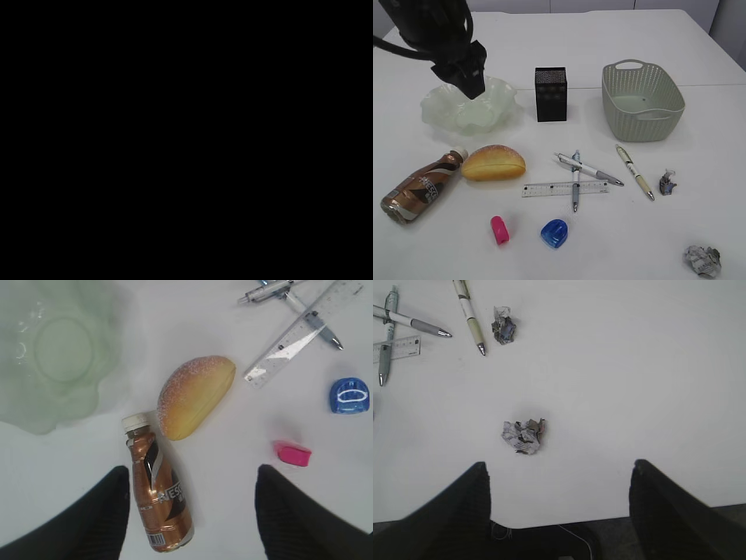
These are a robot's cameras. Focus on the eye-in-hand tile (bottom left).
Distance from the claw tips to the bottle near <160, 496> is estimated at 22.3 cm.
